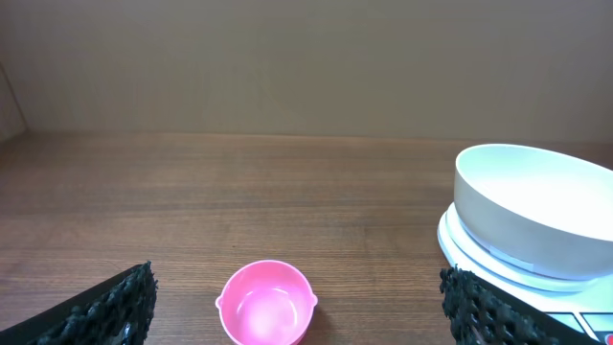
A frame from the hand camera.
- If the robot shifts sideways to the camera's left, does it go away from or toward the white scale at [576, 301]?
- Away from.
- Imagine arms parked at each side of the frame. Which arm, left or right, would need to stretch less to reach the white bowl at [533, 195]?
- Right.
